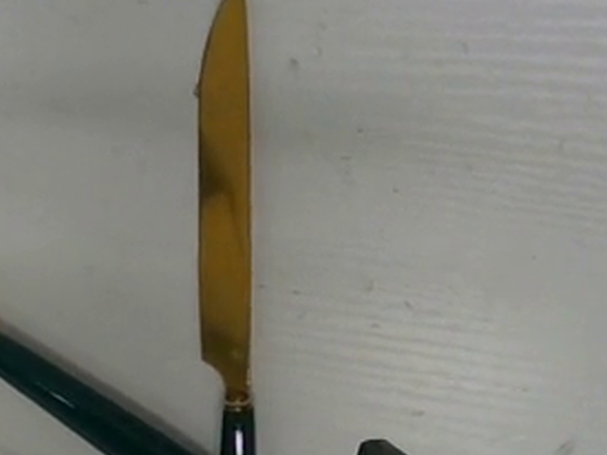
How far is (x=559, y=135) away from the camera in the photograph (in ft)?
0.761

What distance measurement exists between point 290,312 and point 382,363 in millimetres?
30

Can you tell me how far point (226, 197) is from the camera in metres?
0.242

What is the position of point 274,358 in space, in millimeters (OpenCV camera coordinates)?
(-9, 39, 254)

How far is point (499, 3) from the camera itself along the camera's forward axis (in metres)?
0.226

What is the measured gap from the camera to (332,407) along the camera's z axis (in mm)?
256

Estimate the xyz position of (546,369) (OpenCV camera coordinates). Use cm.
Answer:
(6.7, 4.0, 24.8)

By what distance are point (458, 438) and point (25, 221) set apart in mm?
141

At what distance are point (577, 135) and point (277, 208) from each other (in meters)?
0.078

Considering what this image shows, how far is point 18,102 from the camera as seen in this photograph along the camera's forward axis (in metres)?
0.241

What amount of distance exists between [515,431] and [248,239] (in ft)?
0.310

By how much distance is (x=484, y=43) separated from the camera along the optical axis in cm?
22.8

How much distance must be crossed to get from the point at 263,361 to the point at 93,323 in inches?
2.06

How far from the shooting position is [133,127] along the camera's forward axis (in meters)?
0.240

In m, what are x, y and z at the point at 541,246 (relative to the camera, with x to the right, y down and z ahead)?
(0.062, 0.006, 0.239)

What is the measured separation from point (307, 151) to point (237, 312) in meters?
0.050

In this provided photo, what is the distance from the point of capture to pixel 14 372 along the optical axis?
25.3 cm

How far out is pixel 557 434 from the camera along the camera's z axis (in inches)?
9.93
